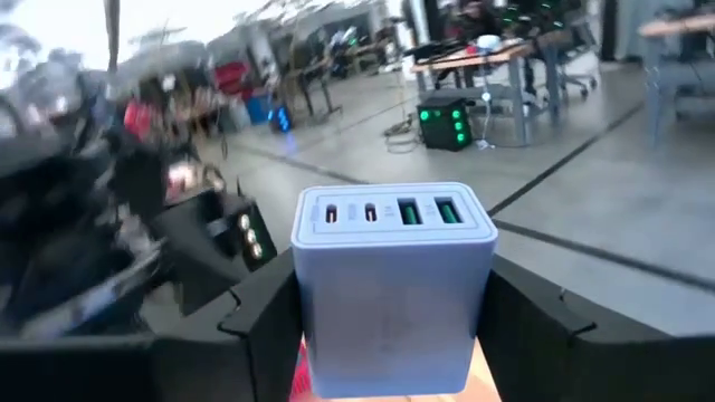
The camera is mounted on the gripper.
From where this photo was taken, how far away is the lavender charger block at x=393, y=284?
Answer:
0.08 meters
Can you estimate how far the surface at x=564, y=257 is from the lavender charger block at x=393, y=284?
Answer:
2.15 meters
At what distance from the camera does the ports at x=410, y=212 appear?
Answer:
0.09 meters
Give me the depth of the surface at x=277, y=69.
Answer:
5.69 meters
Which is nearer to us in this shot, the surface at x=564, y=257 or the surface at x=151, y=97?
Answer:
The surface at x=564, y=257
